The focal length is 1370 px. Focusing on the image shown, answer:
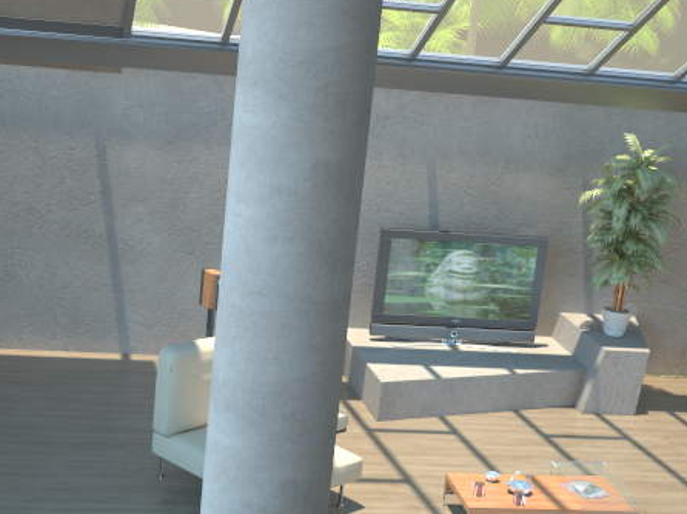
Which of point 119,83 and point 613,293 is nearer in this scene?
point 119,83

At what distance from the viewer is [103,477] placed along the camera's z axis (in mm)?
9694

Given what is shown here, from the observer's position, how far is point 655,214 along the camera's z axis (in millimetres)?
12298

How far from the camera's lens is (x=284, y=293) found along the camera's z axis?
3.74 meters

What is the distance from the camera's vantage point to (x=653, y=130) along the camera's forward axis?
12.9 m

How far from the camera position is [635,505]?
371 inches

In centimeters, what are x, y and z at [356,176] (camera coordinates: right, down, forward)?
(4, -22, 377)

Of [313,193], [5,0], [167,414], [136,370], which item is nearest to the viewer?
[313,193]

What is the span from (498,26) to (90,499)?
4.68 meters

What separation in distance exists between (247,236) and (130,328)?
891 cm

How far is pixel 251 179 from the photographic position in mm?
3709

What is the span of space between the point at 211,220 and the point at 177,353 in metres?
3.09

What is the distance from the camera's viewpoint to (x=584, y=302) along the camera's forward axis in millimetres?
13243

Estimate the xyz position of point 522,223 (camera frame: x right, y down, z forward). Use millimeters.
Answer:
(1692, -312, 12933)

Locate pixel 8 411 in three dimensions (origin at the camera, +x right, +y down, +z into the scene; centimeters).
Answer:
(-266, 123, 1077)

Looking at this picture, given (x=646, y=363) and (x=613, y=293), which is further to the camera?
(x=613, y=293)

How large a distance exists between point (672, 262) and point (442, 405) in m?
3.09

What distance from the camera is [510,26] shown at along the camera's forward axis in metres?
10.5

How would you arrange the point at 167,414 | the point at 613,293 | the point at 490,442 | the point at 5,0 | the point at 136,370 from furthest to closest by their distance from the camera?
1. the point at 613,293
2. the point at 136,370
3. the point at 490,442
4. the point at 5,0
5. the point at 167,414

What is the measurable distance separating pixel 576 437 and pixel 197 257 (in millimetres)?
3731

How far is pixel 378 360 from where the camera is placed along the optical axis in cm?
1193

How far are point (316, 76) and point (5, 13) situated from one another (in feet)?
24.1

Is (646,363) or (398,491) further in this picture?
(646,363)
